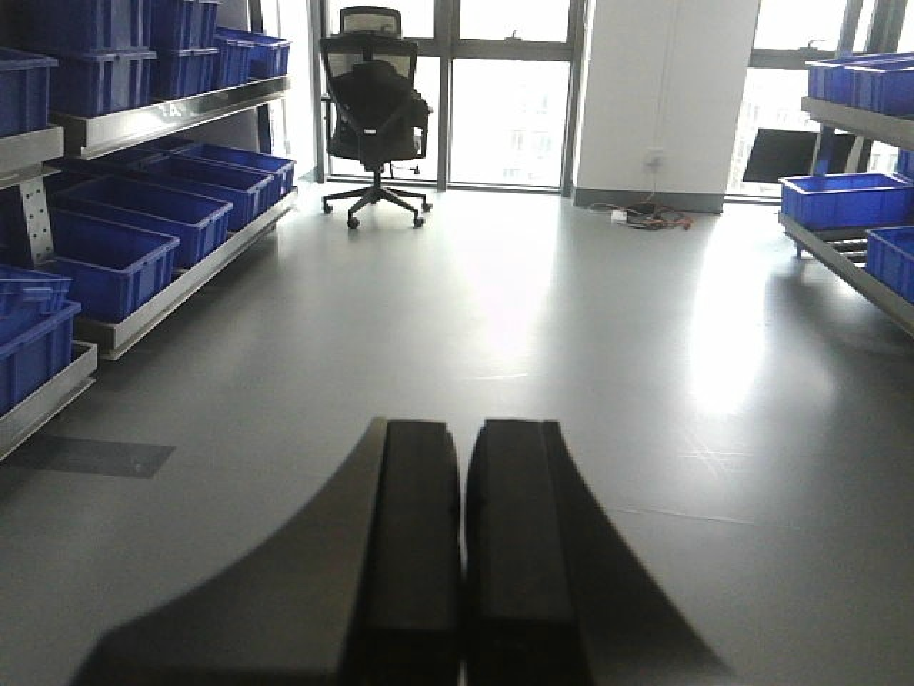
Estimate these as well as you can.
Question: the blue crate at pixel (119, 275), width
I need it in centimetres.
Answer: Looks like 31.9 centimetres.

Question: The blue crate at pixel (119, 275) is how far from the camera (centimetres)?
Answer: Looks like 188.4 centimetres.

